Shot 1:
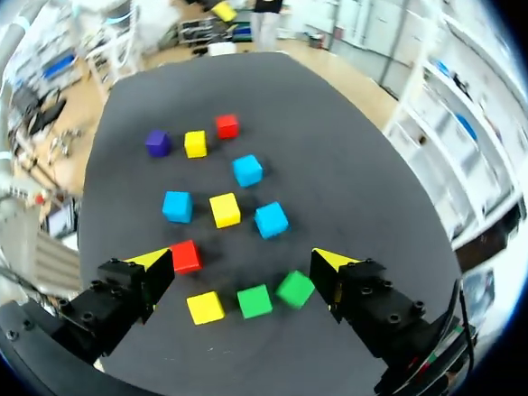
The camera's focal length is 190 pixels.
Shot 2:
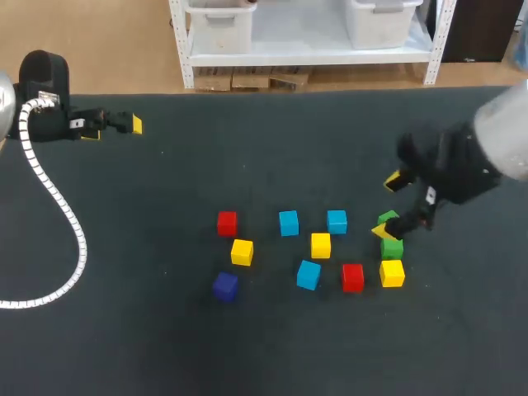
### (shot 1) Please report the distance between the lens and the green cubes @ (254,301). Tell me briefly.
It's roughly 17.4 cm from the lens.

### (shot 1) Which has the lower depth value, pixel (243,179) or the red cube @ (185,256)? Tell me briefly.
The red cube @ (185,256) sits closer.

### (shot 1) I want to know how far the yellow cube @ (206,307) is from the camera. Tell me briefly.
16.3 cm or so.

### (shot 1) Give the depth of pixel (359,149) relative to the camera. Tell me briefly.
Roughly 36.0 cm.

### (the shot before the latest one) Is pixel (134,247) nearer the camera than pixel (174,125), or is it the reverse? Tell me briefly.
It looks like pixel (134,247) is nearer.

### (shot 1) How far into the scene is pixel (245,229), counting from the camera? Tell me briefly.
Estimated at 24.4 cm.

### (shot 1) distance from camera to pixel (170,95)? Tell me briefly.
Pixel (170,95) sits about 37.9 cm away.

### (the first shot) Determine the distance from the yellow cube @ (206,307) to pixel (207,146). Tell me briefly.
Looks like 24.8 cm.

